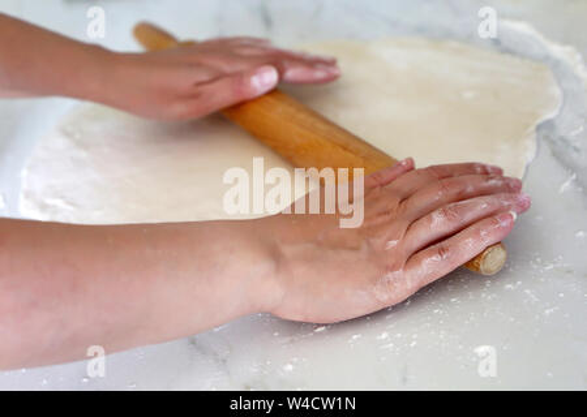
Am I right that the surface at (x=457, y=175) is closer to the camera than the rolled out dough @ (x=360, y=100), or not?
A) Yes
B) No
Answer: A)
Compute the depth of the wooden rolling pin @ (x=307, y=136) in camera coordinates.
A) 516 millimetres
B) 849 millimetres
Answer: B)
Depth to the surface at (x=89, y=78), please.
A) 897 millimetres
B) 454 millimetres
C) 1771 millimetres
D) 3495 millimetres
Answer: A)
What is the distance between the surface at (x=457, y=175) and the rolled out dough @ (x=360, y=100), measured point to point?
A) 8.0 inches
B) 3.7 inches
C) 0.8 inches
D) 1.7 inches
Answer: A)
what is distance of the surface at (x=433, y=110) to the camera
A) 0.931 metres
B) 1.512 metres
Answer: A)
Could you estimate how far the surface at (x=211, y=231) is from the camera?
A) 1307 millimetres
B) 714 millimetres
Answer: B)
